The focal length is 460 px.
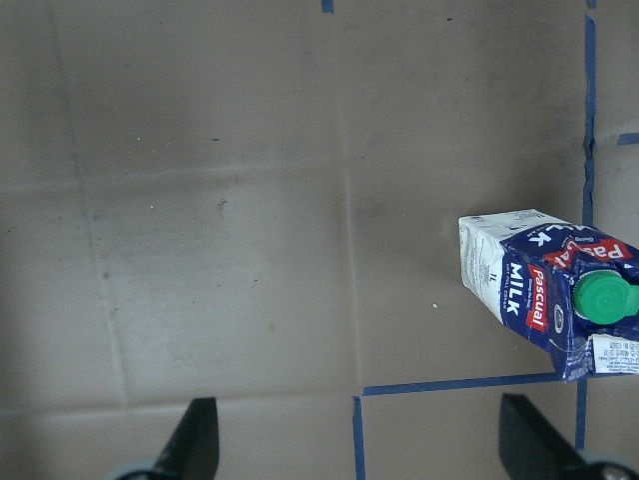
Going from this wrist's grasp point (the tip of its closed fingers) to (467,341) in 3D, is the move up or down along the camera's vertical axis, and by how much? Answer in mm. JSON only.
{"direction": "down", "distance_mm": 45}

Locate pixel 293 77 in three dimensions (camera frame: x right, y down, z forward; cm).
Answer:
(-2.5, -15.1, 42.6)

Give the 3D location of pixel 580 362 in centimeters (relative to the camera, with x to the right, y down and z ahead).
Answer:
(15.8, 7.3, 28.1)

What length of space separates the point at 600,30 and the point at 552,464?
0.439 metres

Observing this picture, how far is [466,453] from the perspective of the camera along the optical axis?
0.502 m

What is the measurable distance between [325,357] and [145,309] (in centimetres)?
19.1

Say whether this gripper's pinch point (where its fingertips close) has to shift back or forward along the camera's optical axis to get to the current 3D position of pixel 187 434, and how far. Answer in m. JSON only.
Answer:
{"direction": "back", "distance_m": 0.038}

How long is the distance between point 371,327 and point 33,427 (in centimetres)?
37.9

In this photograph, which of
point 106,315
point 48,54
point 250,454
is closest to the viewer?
point 48,54

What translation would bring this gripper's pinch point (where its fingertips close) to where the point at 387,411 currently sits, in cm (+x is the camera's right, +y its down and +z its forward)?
(5.9, 12.2, 33.2)

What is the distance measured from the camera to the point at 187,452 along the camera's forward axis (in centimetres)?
11.5

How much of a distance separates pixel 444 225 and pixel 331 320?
0.482ft

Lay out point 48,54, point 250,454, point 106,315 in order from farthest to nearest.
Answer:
point 250,454 > point 106,315 > point 48,54

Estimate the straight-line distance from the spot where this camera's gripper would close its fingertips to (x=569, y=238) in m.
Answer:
0.213

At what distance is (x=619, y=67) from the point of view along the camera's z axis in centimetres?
42.4

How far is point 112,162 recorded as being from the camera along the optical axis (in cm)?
44.1

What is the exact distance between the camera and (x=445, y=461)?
19.83 inches

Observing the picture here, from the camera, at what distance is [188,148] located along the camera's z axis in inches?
17.27

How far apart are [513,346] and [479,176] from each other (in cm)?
18.0

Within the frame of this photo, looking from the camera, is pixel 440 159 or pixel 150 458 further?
pixel 150 458

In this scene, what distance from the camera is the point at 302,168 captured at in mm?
442

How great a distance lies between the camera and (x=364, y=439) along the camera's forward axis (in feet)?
1.636

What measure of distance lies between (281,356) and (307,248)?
117mm

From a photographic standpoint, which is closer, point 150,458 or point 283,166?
point 283,166

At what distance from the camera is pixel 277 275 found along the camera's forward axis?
0.463 m

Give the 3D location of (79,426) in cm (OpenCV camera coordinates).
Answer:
(-25.9, 19.8, 49.6)

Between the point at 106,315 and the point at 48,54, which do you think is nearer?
the point at 48,54
